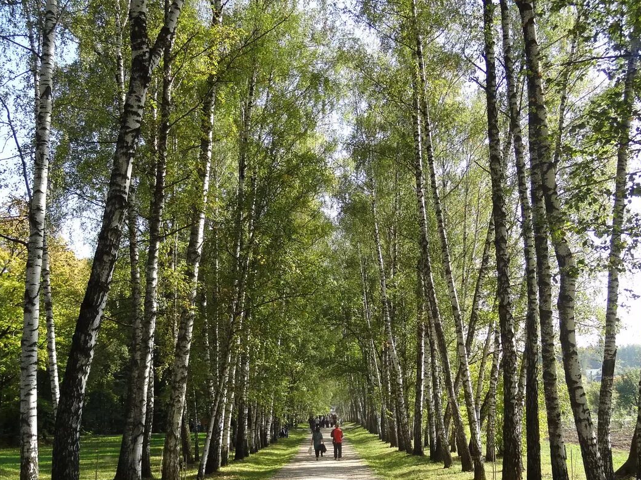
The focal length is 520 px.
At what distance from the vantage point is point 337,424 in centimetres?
2566

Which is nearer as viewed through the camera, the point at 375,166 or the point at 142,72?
the point at 142,72

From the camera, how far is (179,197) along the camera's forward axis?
1153cm

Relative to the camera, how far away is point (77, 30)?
13650 mm

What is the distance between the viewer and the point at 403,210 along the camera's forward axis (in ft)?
78.1

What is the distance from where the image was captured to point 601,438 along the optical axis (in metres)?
11.2

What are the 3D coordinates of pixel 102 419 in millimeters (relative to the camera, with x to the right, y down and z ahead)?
(-23558, 19465, 56923)

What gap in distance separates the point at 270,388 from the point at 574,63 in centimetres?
1831

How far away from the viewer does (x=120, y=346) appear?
35.5 meters

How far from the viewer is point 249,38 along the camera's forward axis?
44.9 ft

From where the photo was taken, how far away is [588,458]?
7565mm

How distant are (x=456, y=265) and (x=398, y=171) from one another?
5.78 meters

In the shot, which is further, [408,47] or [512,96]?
[408,47]

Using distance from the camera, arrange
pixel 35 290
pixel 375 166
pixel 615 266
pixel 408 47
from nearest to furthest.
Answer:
pixel 615 266 → pixel 35 290 → pixel 408 47 → pixel 375 166

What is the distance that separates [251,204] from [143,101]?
28.1 feet

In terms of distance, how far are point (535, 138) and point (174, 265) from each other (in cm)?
1226

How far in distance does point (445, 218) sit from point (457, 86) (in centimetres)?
650

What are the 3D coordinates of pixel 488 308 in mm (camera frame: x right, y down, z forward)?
(6458, 2628, 19868)

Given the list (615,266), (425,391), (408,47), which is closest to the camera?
(615,266)

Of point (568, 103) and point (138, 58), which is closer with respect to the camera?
point (138, 58)

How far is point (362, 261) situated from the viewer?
104 feet

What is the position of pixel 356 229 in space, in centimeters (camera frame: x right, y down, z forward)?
(184, -51, 2637)

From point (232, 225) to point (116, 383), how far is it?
115 feet
